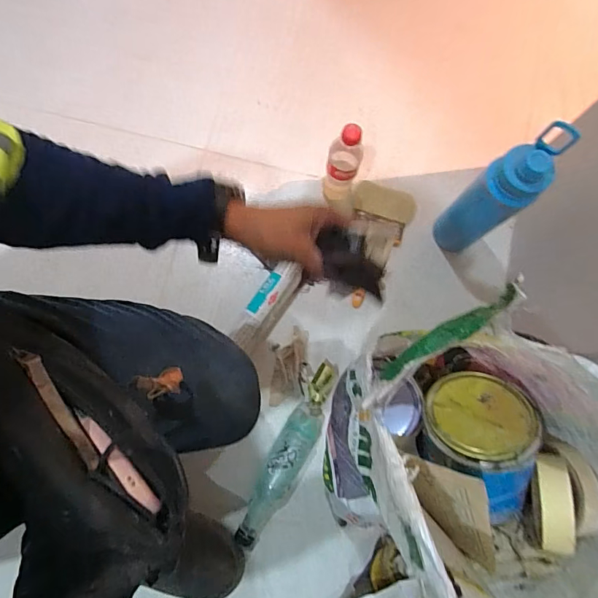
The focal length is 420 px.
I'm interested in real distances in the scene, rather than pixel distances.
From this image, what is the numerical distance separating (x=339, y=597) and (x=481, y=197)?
0.66m

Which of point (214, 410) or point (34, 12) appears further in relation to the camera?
point (34, 12)

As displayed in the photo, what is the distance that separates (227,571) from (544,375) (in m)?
0.51

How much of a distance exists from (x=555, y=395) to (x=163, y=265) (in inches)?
23.94

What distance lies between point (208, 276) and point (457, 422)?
0.50 metres

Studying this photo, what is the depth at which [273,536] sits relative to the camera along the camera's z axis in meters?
0.68

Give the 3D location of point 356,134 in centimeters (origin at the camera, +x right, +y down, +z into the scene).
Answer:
(8.4, -23.8, 60.3)

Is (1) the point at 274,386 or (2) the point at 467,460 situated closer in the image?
(2) the point at 467,460

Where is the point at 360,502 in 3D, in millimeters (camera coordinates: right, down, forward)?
(74, 243, 496)

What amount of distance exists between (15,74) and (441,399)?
105.2 centimetres

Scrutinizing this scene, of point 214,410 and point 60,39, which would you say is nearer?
point 214,410

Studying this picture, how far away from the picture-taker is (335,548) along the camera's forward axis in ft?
2.25

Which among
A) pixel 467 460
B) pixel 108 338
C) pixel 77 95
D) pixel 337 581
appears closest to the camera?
pixel 467 460

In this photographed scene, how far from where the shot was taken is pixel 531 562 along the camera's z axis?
1.346 feet

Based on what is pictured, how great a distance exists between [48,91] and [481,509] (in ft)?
3.60

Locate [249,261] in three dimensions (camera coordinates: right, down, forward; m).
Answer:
(-0.090, -0.069, 0.760)

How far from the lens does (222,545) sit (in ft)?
2.05

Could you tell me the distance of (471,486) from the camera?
1.140 feet

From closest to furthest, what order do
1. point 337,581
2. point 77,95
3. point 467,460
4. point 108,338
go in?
point 467,460
point 108,338
point 337,581
point 77,95

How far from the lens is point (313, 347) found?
741 millimetres

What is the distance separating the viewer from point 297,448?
648mm

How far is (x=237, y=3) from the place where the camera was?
0.94 m

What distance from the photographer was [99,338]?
16.29 inches
